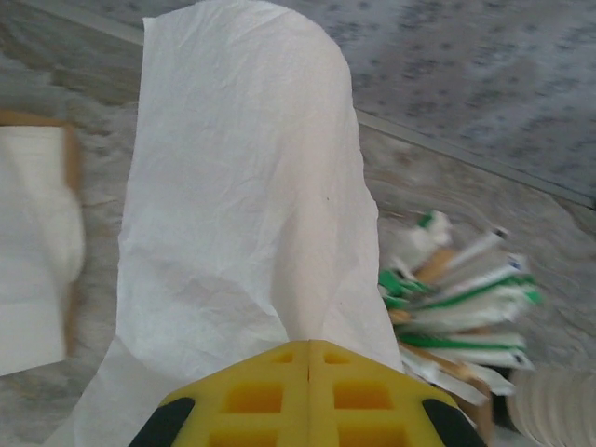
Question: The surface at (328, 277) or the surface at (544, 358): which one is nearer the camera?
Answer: The surface at (328, 277).

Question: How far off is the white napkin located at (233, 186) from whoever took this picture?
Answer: 109 millimeters.

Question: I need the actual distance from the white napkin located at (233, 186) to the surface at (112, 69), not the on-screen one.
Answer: 394 millimeters.

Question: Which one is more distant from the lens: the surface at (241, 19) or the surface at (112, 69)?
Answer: The surface at (112, 69).

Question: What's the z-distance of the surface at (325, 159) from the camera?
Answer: 106 millimeters.

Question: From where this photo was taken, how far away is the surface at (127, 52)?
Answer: 422 millimeters.

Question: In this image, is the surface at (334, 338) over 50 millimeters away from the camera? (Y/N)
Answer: Y.

